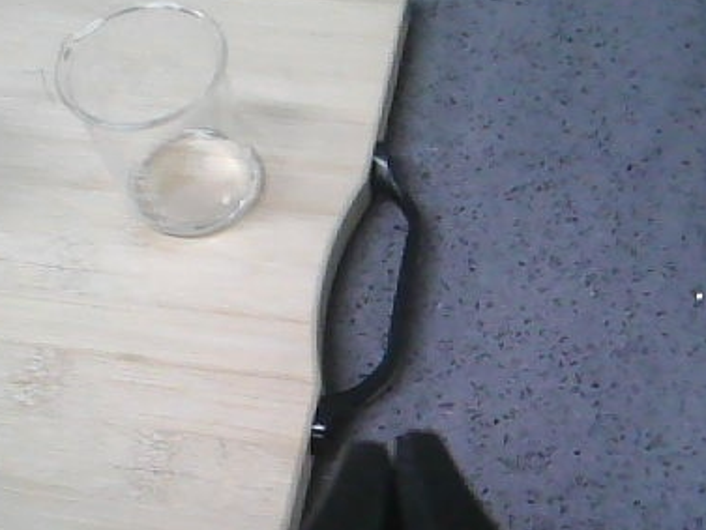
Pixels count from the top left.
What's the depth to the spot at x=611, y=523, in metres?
0.261 metres
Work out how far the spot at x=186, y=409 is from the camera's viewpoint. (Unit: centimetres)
27.3 centimetres
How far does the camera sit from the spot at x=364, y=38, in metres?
0.345 metres
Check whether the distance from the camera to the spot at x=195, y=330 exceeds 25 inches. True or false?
false
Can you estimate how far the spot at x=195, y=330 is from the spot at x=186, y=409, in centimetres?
2.6 centimetres
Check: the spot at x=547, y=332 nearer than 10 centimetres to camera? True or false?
false
